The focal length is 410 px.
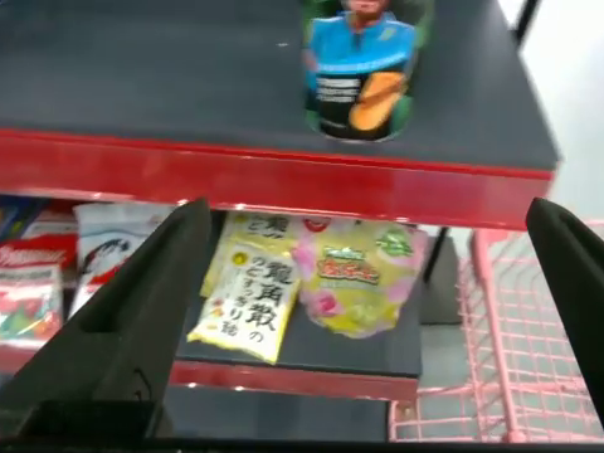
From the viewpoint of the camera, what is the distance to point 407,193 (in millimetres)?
238

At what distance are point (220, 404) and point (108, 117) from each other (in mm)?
840

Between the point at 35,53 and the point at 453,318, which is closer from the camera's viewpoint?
the point at 35,53

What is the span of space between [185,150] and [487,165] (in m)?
0.173

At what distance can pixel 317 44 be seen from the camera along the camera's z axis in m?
0.194

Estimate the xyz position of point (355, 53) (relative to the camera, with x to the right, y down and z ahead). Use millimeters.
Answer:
(25, -80, 188)

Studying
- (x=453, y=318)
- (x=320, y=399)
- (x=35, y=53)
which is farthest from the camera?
(x=453, y=318)

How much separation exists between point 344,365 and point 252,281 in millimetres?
185

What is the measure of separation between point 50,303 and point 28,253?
94mm

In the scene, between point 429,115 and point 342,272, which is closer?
point 429,115

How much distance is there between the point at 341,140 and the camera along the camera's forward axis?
232mm

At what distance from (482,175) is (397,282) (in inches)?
11.52

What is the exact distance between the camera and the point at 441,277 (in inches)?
47.49

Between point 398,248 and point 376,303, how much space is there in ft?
0.331

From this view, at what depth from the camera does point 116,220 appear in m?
0.679

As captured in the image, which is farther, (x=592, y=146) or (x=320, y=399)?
(x=592, y=146)

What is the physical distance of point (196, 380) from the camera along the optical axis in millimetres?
607

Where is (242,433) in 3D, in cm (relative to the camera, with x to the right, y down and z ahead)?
(-12.9, 45.3, 90.8)

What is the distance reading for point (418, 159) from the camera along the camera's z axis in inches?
8.99

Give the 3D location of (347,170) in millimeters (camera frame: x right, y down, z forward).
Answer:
(26, -32, 234)

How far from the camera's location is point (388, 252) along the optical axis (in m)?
0.483

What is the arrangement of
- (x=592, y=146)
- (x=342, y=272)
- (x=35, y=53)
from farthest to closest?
(x=592, y=146) > (x=342, y=272) > (x=35, y=53)

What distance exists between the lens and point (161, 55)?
11.79 inches
